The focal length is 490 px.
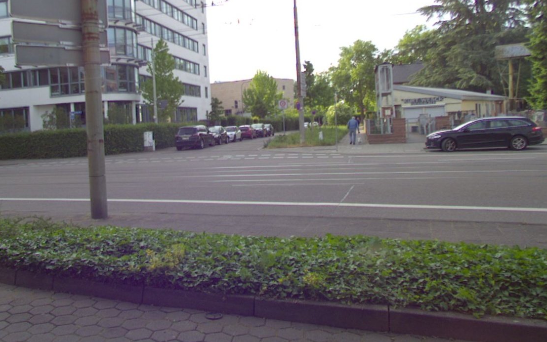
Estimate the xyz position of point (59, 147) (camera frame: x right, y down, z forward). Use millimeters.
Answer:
(-13953, -1440, 30515)

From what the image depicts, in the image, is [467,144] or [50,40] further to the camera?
[467,144]

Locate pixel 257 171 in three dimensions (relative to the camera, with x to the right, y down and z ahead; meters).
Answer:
(-0.62, 0.01, 17.88)

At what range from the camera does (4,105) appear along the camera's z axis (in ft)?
131

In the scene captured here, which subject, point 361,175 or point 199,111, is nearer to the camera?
point 361,175

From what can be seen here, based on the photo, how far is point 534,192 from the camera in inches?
441

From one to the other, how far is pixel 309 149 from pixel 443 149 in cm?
786

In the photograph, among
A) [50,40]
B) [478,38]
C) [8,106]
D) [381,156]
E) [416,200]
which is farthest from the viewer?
[478,38]

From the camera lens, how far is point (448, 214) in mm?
9398

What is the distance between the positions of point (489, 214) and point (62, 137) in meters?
27.5

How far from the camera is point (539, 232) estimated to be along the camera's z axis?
7387 millimetres

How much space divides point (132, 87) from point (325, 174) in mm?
30045

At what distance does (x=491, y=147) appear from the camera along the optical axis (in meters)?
24.2

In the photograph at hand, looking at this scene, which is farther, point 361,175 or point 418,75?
point 418,75

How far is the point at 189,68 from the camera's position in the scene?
64.9 metres

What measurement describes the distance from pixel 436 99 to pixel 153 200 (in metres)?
36.1

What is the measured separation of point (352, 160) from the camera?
21.6 metres

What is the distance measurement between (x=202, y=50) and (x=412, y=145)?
47947 mm

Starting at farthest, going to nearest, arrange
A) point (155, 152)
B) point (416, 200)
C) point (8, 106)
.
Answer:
point (8, 106) → point (155, 152) → point (416, 200)

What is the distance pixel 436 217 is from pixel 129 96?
117ft

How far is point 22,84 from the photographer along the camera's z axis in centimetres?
3963

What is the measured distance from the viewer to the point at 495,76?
71.1 m

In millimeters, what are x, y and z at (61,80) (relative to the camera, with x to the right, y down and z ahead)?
(-20029, -8254, 43847)
